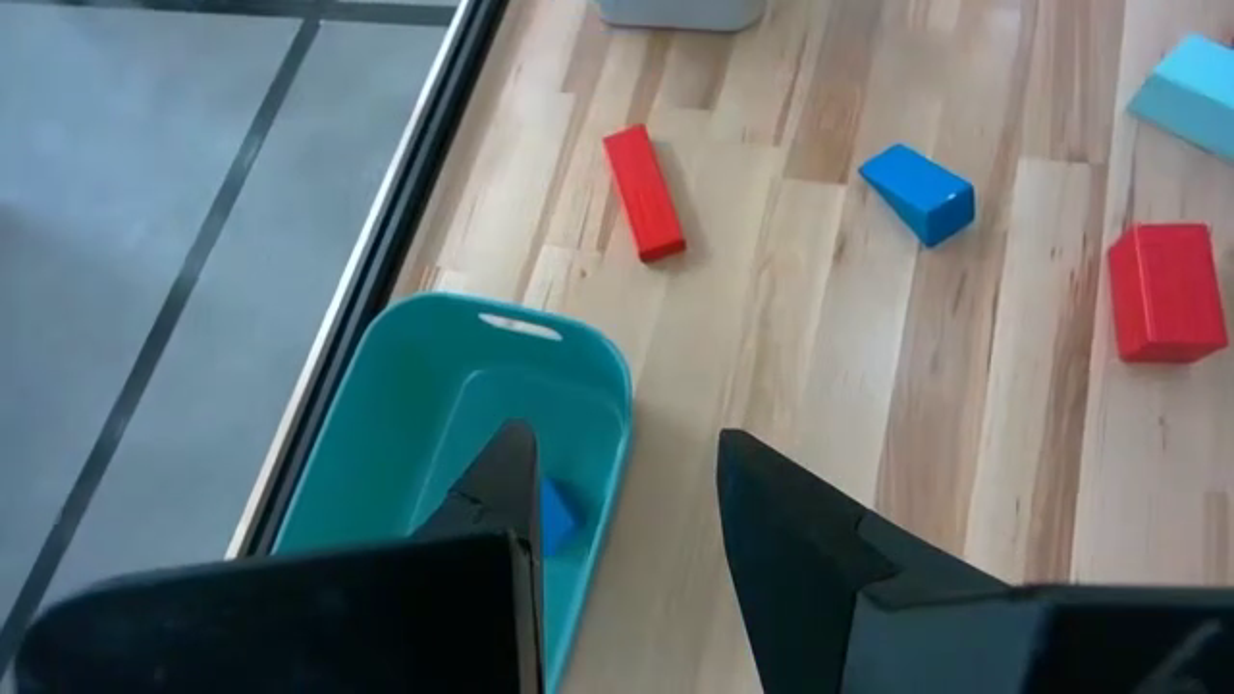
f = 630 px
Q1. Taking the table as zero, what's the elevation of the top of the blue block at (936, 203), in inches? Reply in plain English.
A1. It reaches 1.0 in.

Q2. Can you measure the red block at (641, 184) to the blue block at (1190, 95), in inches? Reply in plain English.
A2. Estimated: 11.4 in.

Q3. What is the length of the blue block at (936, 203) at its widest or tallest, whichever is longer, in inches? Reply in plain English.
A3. It's 2.5 in long.

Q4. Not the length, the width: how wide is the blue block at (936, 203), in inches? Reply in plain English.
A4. Around 1.3 in, I'd say.

